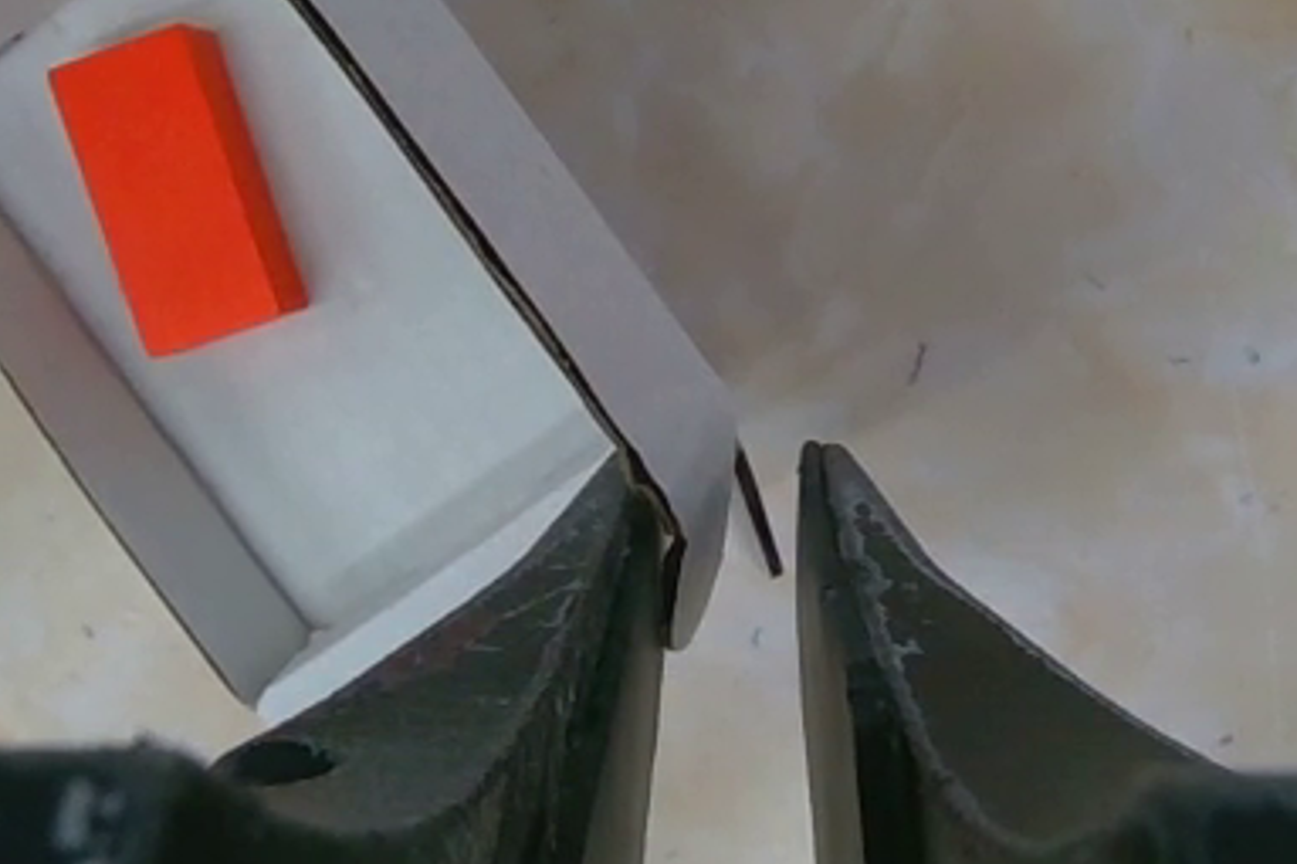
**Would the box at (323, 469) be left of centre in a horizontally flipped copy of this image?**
No

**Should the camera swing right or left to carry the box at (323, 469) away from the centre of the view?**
Right

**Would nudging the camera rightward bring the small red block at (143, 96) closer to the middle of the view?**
No

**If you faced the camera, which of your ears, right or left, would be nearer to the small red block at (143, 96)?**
Right

